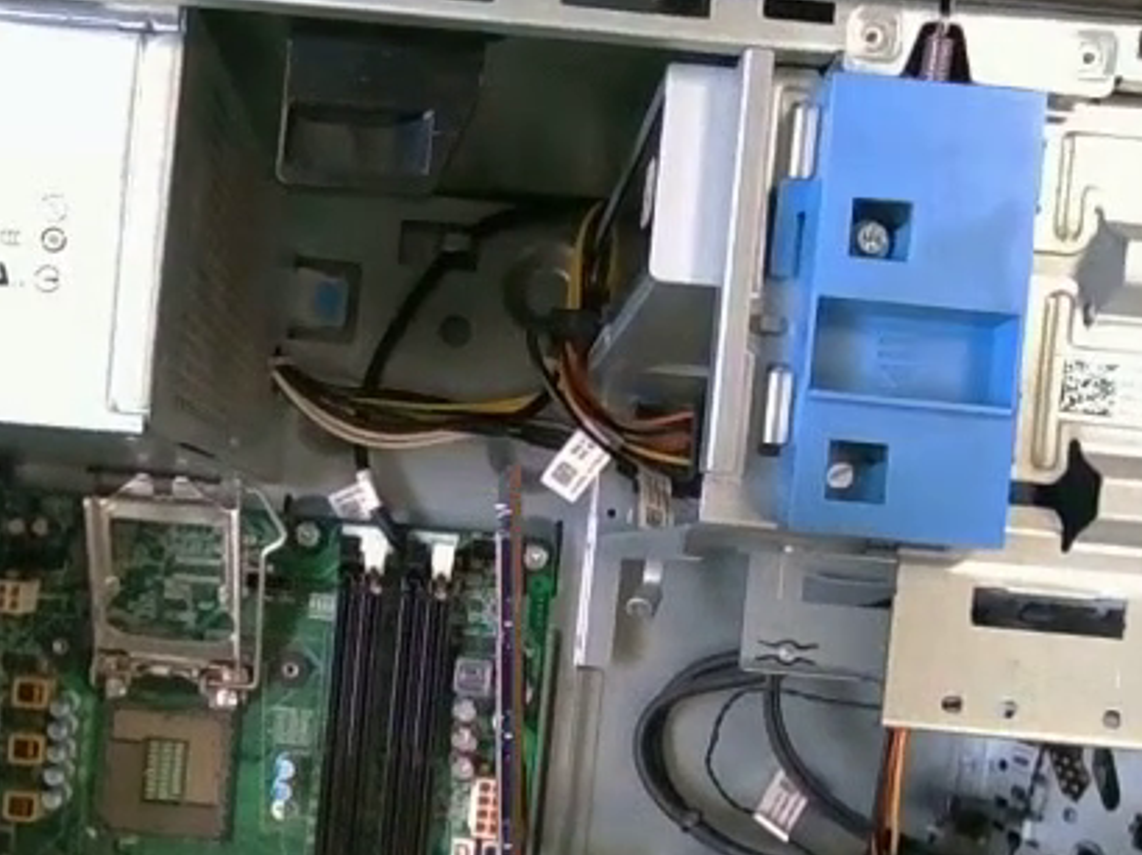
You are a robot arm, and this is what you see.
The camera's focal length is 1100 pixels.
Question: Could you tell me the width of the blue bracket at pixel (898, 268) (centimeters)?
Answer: approximately 4 centimeters

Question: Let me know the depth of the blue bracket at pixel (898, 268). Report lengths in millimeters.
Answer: approximately 194 millimeters

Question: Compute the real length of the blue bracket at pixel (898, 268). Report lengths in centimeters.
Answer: approximately 8 centimeters

